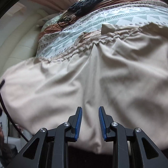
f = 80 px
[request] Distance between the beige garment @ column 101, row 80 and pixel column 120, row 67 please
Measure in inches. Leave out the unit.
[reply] 1.9
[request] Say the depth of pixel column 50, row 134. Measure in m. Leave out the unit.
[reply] 0.064
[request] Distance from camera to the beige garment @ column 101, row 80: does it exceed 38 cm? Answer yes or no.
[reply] no
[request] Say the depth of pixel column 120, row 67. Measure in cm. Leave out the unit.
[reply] 15.0
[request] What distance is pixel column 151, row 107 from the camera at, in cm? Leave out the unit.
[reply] 9.1
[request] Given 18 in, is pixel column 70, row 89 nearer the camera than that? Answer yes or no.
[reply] yes
